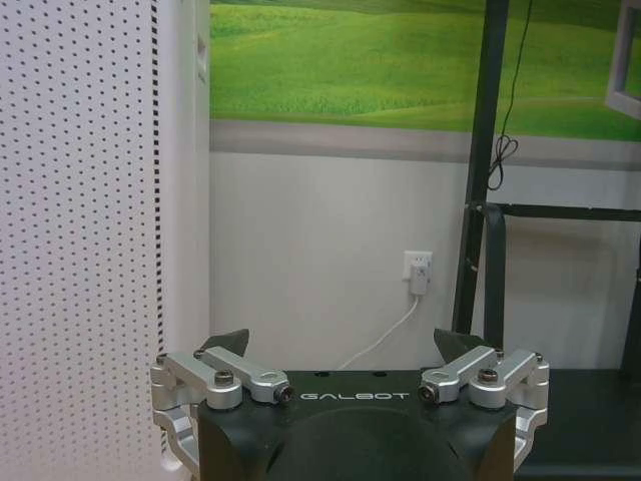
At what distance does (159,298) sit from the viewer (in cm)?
59.7

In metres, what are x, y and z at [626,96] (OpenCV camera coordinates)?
(0.854, -0.415, 1.097)

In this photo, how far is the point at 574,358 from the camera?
1.228 m

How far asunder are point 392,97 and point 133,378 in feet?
2.876

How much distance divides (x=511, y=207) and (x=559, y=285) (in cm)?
48.1

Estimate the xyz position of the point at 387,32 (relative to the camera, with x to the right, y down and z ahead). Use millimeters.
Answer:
(167, -546, 1009)

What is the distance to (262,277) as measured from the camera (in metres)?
1.095

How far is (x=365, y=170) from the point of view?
3.499ft

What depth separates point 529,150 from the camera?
1097mm

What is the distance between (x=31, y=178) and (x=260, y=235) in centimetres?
58.5

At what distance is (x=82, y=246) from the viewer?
56.6cm

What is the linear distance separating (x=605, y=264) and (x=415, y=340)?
24.54 inches

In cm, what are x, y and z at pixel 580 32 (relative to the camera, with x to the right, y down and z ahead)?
(69.6, -57.2, 105.4)

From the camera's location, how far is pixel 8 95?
1.715 feet

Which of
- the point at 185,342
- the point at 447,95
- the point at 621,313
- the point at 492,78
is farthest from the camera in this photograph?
the point at 621,313

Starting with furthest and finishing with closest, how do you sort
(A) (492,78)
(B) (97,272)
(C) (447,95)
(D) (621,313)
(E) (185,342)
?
(D) (621,313)
(C) (447,95)
(A) (492,78)
(E) (185,342)
(B) (97,272)

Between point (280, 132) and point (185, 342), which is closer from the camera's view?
point (185, 342)

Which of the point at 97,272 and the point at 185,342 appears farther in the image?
the point at 185,342

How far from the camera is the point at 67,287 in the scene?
574mm

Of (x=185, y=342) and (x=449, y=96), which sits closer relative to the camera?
(x=185, y=342)

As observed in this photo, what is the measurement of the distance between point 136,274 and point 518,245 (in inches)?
40.05

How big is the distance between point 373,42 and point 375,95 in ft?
0.431

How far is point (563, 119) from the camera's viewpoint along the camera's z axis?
42.93 inches
